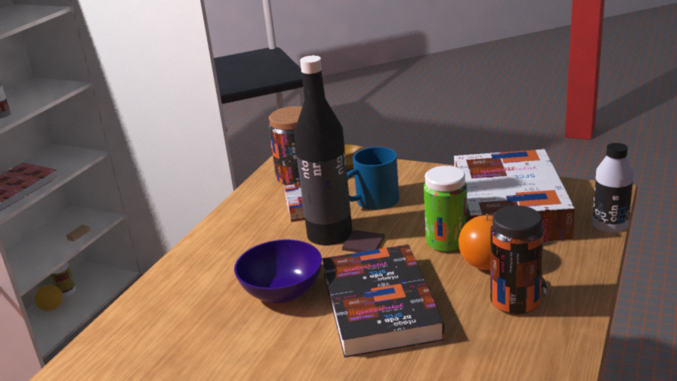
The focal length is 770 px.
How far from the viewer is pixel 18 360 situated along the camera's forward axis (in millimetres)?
1574

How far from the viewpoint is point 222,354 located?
1027 millimetres

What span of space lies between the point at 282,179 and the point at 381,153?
201 millimetres

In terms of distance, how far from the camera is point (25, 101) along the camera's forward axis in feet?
6.785

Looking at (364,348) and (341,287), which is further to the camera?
(341,287)

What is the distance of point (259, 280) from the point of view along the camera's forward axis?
115.7 cm

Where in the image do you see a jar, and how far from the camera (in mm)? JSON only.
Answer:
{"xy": [516, 259], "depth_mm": 998}

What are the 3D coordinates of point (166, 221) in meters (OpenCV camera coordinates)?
(-0.512, 0.093, 2.294)

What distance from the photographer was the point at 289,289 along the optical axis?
1070 millimetres

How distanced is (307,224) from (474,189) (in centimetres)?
27.7

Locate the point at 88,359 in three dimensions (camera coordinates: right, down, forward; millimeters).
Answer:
(-338, 229, 1044)

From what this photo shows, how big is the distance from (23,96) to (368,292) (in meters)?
1.432

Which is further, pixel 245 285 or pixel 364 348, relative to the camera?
pixel 245 285

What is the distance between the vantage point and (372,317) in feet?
3.352

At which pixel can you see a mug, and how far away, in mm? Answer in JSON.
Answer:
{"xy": [375, 178], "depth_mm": 1300}

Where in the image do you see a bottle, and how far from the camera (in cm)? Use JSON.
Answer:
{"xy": [322, 162], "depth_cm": 117.2}

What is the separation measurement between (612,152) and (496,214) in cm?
26.0

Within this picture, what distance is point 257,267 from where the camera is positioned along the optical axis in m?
1.165

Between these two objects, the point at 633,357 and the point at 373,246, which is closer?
the point at 373,246

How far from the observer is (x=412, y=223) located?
1280mm

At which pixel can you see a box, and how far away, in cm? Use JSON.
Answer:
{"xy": [518, 187], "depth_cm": 123.4}
